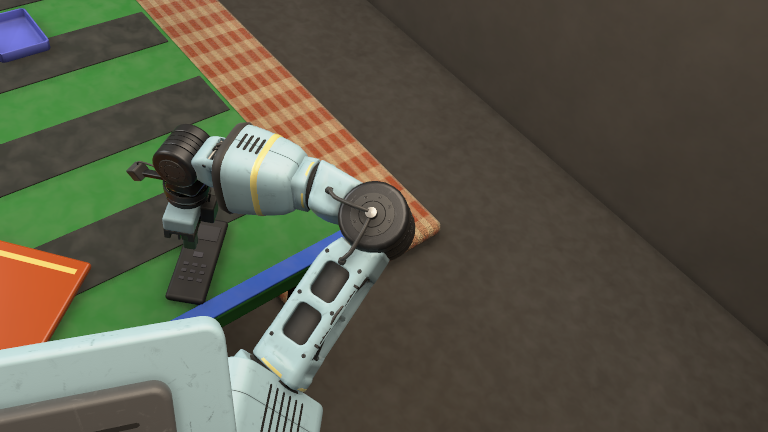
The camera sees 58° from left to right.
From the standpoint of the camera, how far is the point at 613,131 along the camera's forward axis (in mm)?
2467

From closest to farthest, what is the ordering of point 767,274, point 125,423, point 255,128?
point 125,423, point 255,128, point 767,274

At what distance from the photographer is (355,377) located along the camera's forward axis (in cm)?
201.8

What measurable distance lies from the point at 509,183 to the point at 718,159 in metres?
0.73

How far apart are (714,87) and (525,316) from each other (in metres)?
0.91

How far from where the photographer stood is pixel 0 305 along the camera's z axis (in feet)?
3.78

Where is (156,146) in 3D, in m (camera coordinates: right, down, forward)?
(-0.474, -0.145, 1.451)

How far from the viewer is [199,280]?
4.078 ft

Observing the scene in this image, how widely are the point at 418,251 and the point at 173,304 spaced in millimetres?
1226

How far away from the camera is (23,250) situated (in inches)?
48.22

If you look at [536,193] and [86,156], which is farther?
[536,193]

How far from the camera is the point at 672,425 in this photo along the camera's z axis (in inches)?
82.42

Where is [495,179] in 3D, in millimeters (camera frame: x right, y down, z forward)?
(421, -138, 2630)

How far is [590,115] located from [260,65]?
1.27 m

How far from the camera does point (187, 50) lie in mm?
2708

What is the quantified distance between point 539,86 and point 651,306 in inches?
35.59

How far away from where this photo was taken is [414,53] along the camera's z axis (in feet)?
9.97

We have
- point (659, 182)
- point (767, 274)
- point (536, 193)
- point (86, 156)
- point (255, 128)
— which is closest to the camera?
point (255, 128)

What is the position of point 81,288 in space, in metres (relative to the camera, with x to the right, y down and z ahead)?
(-0.526, 0.126, 1.210)

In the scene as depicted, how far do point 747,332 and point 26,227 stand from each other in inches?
87.22

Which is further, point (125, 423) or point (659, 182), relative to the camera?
point (659, 182)

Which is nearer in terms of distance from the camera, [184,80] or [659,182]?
[184,80]

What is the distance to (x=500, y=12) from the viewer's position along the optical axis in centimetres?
264.0
